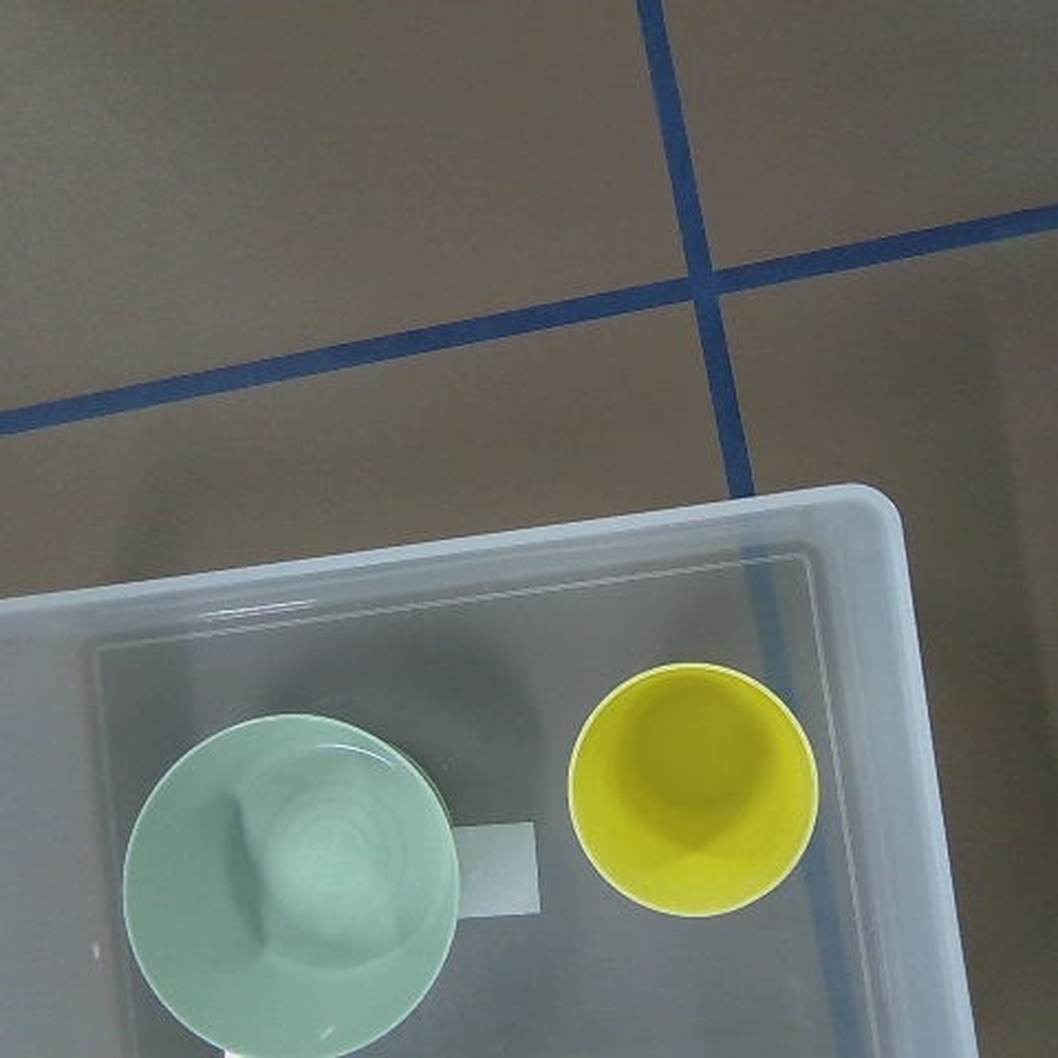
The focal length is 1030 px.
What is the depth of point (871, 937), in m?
0.387
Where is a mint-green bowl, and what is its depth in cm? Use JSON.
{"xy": [294, 911], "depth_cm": 39.0}
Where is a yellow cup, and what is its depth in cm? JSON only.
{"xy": [695, 787], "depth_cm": 38.7}
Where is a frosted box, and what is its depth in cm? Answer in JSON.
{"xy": [900, 730], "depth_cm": 31.7}
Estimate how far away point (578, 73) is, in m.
0.413
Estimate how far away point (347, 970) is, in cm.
38.3
